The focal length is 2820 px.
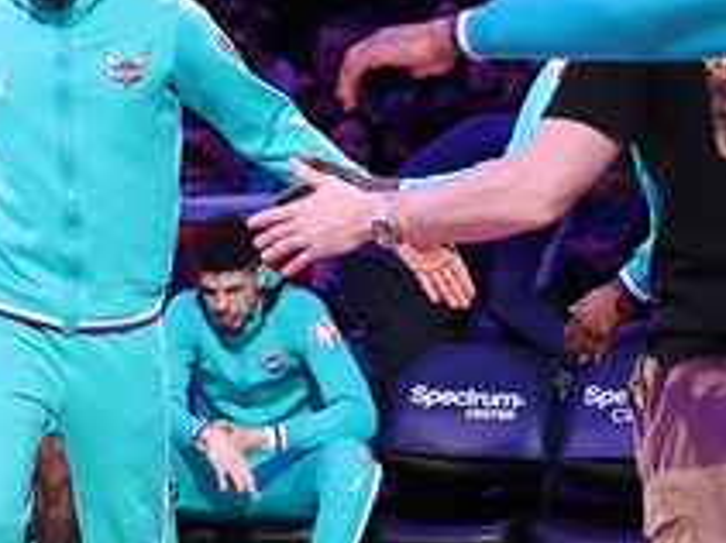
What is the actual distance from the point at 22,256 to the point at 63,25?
632 mm

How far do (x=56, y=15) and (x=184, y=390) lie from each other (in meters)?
2.43

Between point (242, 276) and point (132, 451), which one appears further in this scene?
point (242, 276)

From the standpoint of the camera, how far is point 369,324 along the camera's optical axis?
415 inches

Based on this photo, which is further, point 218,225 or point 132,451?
point 218,225

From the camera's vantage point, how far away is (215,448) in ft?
30.2

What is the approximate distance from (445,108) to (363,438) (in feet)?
6.88

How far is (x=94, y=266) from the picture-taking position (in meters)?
7.43

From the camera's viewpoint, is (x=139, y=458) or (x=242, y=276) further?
(x=242, y=276)

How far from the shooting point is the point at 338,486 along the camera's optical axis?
942 cm

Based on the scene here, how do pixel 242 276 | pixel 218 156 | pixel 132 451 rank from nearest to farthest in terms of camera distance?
1. pixel 132 451
2. pixel 242 276
3. pixel 218 156

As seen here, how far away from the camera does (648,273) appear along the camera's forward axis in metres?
5.46

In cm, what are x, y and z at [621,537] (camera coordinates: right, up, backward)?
(85, -88, -947)

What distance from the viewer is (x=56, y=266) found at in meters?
7.41

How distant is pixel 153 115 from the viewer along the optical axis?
7534 millimetres

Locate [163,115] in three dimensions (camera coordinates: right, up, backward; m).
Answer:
(-0.53, 0.42, -7.56)

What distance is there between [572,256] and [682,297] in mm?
5231

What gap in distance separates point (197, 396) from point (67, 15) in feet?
8.42

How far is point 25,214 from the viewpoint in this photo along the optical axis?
7438 millimetres

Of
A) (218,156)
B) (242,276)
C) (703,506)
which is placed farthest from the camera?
(218,156)

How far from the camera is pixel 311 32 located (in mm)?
12823

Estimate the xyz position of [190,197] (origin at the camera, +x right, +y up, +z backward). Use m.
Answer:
(-0.66, 0.28, -10.79)

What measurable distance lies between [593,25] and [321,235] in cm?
59
